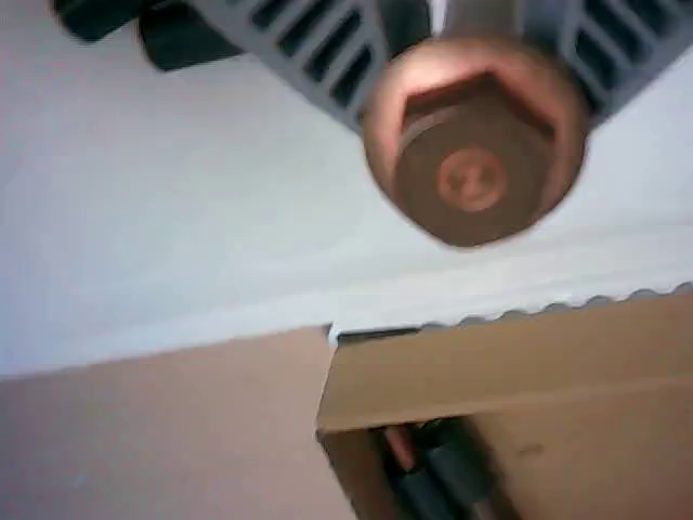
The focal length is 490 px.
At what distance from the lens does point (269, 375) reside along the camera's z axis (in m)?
0.279

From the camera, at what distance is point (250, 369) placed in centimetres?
27.8

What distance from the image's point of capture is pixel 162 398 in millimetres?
285

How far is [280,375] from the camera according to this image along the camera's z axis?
0.914 feet

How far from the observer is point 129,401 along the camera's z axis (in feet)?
0.946
